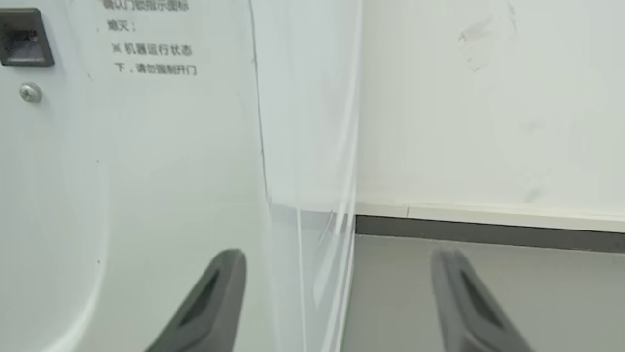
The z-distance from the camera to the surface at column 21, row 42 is 0.200 m.
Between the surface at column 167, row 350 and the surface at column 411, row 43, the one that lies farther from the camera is the surface at column 411, row 43.
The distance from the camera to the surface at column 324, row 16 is 0.309 m.
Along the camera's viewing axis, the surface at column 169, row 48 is 0.170 m out.
